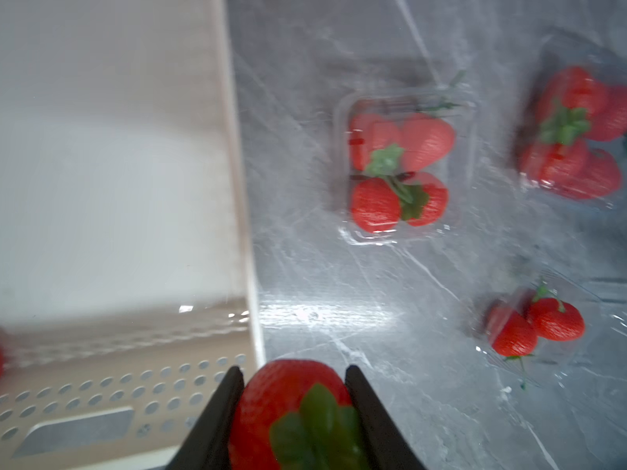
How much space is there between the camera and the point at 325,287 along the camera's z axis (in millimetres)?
236

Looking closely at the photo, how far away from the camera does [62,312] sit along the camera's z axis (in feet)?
0.638

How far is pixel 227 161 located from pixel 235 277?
89 mm

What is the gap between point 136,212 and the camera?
19.0 cm

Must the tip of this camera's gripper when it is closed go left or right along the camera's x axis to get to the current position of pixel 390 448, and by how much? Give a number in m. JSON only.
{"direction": "right", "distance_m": 0.022}

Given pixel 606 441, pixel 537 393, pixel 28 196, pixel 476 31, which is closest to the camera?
pixel 28 196

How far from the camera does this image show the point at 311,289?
0.767 ft

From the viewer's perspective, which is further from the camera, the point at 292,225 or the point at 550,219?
the point at 550,219

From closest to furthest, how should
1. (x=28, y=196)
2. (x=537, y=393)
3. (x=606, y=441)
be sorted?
(x=28, y=196) → (x=537, y=393) → (x=606, y=441)

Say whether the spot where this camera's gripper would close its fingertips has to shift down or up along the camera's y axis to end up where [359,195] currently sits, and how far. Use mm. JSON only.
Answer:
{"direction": "up", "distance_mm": 76}

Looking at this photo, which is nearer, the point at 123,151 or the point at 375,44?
the point at 123,151

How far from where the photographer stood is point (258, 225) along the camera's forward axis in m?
0.211

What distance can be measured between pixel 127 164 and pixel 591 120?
1.145 ft

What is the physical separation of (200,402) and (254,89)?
0.214 m

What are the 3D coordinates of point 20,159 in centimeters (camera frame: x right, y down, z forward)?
(-20.4, -4.9, 16.7)

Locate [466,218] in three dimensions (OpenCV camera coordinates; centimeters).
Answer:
(13.8, -1.4, 25.0)

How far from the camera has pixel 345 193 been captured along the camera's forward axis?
0.726 ft

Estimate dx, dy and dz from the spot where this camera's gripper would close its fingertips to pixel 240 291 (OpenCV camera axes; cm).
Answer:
(-5.7, -0.4, 12.5)

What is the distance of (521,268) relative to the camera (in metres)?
0.276

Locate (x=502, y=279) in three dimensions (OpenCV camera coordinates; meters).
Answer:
(0.185, 0.041, 0.274)

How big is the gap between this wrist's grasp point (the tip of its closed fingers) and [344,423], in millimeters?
32

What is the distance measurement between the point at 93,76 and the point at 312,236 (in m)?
0.187

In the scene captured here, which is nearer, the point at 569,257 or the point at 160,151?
the point at 160,151

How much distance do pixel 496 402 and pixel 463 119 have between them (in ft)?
0.943

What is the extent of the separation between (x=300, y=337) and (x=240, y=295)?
6.7 cm

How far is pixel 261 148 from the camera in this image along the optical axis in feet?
0.653

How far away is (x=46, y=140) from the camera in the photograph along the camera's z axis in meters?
0.168
